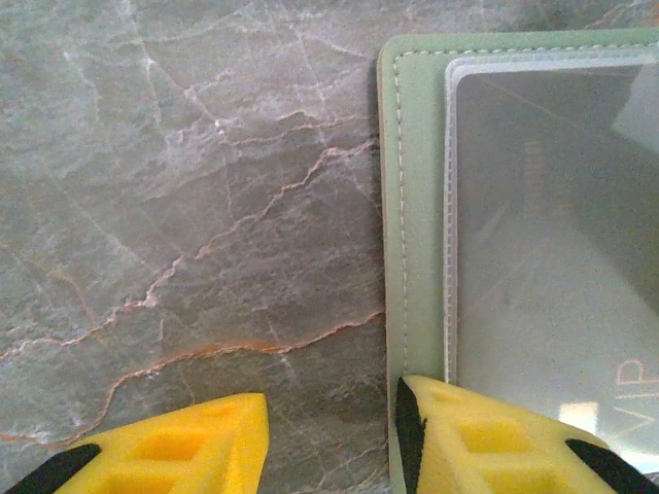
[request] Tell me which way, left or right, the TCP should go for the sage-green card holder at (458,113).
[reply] right
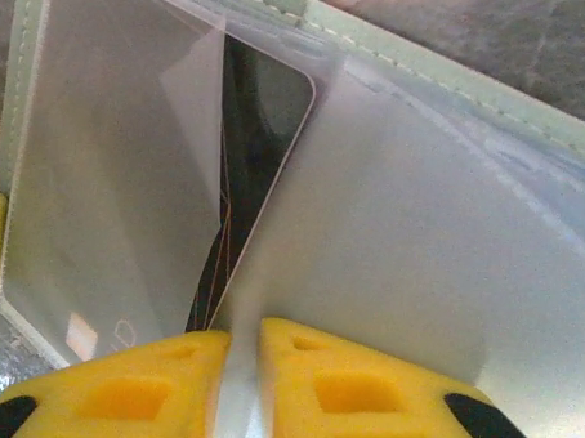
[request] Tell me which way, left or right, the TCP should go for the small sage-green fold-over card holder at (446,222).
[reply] right
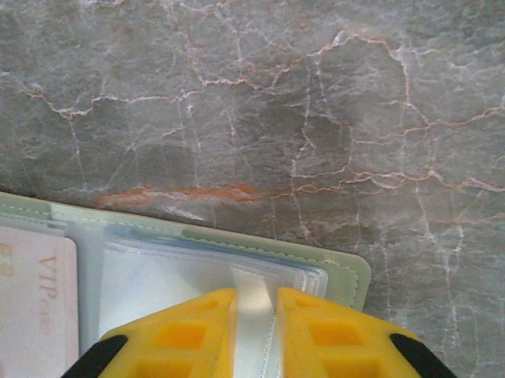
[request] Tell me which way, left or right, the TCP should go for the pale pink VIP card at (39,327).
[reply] left
